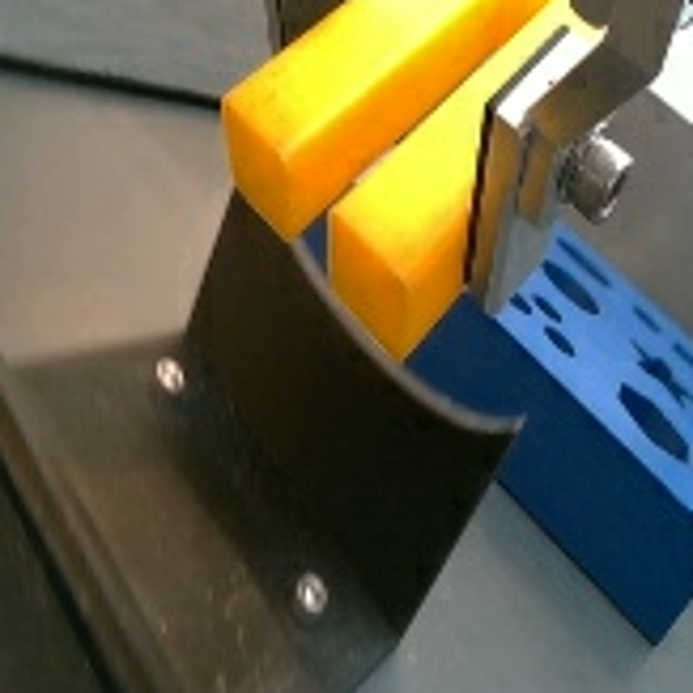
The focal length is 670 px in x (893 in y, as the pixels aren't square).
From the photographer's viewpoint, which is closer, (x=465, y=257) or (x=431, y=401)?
(x=465, y=257)

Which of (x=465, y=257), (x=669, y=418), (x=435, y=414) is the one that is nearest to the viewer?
(x=465, y=257)

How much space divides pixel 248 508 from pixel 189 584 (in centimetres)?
3.4

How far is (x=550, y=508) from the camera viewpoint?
1.014 ft

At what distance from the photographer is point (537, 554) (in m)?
0.298

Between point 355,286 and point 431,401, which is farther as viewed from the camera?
point 431,401

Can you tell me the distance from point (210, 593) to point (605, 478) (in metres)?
0.185

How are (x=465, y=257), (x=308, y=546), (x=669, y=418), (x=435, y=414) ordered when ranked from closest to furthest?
1. (x=465, y=257)
2. (x=435, y=414)
3. (x=308, y=546)
4. (x=669, y=418)

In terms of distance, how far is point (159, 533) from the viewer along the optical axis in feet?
0.641

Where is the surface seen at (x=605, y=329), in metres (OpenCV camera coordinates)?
(0.152, -0.008, 0.383)

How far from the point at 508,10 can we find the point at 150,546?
0.143m

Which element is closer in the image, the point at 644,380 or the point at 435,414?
the point at 435,414

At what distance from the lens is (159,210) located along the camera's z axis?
1.064ft

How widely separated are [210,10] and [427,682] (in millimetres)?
351

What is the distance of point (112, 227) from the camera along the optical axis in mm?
294

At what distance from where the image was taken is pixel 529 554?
0.967ft

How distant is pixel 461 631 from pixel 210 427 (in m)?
0.105

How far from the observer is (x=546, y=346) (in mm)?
316

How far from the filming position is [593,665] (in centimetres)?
26.8

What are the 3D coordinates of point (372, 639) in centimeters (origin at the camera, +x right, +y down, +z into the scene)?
(0.8, 6.8, 20.9)

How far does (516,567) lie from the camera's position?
284mm

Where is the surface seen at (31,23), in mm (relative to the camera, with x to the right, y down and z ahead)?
(-162, -125, 339)
